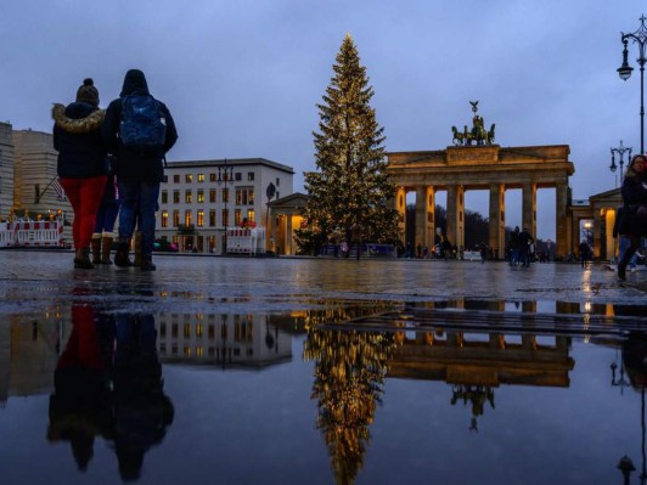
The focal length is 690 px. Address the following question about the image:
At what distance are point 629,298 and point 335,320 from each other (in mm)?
3507

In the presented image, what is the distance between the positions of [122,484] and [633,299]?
18.0 feet

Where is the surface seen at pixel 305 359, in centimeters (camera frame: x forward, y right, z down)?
(220, -6, 37)

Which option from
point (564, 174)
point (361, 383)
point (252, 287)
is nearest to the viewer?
point (361, 383)

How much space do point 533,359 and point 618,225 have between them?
28.7 feet

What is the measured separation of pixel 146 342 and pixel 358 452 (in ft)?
4.91

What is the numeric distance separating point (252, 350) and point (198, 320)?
1061 mm

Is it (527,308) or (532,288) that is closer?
(527,308)

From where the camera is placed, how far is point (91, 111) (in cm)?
910

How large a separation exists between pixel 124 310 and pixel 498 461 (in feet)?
9.71

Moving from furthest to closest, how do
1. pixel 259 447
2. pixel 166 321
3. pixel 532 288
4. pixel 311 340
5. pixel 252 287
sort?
1. pixel 532 288
2. pixel 252 287
3. pixel 166 321
4. pixel 311 340
5. pixel 259 447

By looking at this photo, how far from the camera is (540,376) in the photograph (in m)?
1.88

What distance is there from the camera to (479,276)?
12.5 metres

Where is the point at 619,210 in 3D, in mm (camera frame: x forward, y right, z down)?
(10157, 4412, -471)

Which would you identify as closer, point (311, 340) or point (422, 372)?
point (422, 372)

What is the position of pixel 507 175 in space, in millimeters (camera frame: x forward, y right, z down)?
(72882, 19647, -7130)

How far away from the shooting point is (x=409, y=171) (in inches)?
2947

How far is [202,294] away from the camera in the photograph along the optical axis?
17.5ft

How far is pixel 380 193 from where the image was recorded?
1881 inches

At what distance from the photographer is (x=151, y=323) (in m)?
3.10

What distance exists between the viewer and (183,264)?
590 inches

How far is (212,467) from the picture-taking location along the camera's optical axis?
1060mm

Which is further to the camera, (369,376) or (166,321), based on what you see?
(166,321)
